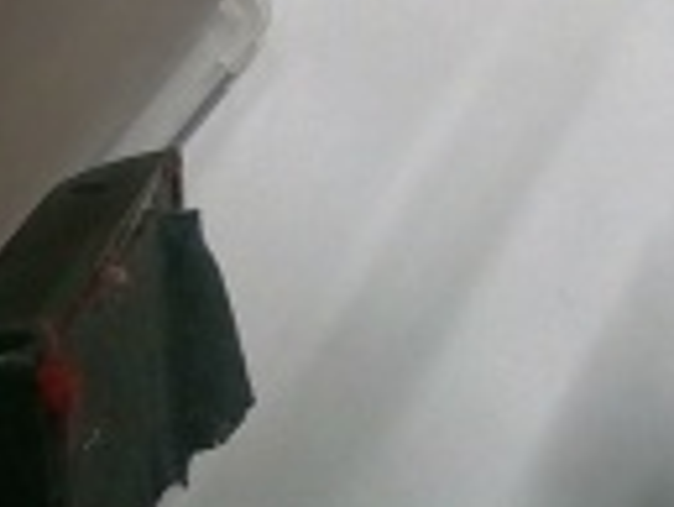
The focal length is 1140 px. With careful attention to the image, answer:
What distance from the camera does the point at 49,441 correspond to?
2.63 inches

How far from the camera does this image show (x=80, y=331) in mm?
71

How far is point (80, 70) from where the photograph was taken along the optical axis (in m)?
0.115

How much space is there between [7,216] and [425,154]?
5.3cm

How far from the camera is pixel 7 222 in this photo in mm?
111

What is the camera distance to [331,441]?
0.120m

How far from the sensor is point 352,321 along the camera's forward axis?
0.419 ft

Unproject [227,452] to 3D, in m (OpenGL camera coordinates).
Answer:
(-0.011, -0.020, -0.119)

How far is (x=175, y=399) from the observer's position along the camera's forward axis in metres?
0.090

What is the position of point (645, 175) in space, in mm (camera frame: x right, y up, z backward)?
(39, 10, -140)

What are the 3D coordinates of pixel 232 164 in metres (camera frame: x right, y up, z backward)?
(-0.013, 0.011, -0.139)

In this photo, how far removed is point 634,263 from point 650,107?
25 millimetres

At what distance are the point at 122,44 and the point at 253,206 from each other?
0.085 feet

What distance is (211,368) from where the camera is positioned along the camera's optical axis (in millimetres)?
94

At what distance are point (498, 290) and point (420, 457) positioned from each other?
0.074ft

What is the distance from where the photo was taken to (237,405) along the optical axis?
0.098 metres

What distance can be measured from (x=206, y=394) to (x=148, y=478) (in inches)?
0.48
